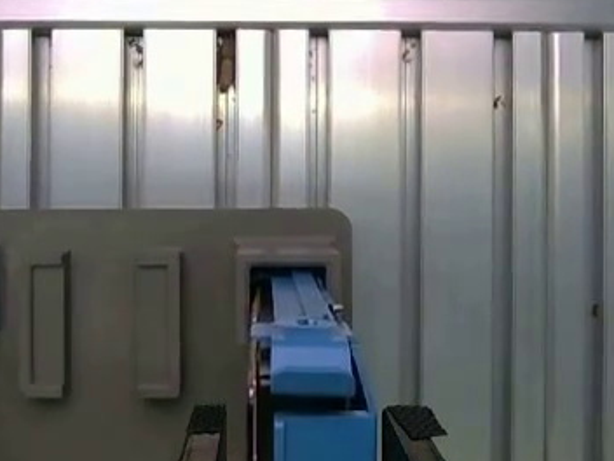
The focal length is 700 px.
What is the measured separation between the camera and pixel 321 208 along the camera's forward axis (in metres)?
0.294

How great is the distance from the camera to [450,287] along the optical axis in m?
0.307

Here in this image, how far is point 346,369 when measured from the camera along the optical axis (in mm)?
144

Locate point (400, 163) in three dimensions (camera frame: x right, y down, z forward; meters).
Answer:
(0.040, -0.029, 0.302)

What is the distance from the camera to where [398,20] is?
0.296 metres

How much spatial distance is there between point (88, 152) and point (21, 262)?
5.3 centimetres

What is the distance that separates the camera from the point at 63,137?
0.952ft

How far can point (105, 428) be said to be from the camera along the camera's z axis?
29.2 cm

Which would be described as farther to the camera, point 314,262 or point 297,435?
point 314,262

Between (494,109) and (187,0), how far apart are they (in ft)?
0.466

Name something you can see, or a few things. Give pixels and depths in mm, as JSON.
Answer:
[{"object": "disk", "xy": [313, 355], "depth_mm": 147}, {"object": "holder plate", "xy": [95, 266], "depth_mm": 286}]

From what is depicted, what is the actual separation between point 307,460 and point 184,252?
158 mm

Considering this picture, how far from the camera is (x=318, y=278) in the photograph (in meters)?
0.259

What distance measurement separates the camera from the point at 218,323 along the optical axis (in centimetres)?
29.1

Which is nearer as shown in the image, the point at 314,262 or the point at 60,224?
the point at 314,262

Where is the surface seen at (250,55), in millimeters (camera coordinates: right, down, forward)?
(-25, -76, 294)

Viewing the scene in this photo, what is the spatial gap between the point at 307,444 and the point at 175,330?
15.0 cm

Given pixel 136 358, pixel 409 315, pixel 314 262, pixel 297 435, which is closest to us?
pixel 297 435
